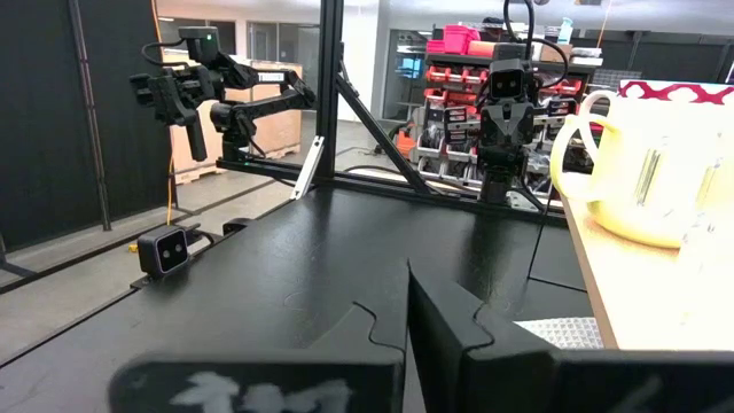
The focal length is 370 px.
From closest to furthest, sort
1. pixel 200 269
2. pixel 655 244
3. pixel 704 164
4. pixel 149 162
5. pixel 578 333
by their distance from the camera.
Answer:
pixel 704 164 < pixel 655 244 < pixel 578 333 < pixel 200 269 < pixel 149 162

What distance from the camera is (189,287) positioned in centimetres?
40.9

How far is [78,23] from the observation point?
190.0cm

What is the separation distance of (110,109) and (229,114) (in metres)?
1.804

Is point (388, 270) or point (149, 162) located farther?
point (149, 162)

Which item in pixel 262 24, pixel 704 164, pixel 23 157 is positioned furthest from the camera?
pixel 262 24

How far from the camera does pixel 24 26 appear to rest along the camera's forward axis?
1.715 meters

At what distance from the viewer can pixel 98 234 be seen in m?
2.245

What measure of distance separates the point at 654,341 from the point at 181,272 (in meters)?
0.443

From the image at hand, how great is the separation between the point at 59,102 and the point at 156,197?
2.612ft

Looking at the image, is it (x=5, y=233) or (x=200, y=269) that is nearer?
(x=200, y=269)

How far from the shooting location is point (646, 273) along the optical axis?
0.676 feet

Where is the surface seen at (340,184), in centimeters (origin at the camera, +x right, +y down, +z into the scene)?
(-6.4, -4.8, 79.0)

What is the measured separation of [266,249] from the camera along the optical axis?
50.5 centimetres

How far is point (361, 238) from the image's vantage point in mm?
564

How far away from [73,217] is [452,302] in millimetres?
2609

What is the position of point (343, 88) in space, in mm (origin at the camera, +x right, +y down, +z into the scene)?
(-51, -228, 716)

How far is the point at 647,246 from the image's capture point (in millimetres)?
241

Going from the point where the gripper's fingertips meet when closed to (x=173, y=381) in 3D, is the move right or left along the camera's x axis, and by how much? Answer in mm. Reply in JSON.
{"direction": "left", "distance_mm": 29}

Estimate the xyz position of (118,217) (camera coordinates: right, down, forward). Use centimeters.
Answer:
(-157.7, 6.7, 230.0)

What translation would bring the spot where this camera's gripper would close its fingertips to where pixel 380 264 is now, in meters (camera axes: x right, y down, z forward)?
(0.003, 0.058, 0.383)

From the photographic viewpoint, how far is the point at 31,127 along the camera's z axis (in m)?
1.808

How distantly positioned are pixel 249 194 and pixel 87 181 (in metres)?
1.247

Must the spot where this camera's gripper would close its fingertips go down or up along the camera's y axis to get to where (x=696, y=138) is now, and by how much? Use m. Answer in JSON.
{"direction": "up", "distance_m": 0.059}

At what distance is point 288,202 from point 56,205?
2.015 meters

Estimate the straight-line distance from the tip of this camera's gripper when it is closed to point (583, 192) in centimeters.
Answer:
20.5

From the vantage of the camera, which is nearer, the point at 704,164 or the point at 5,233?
the point at 704,164
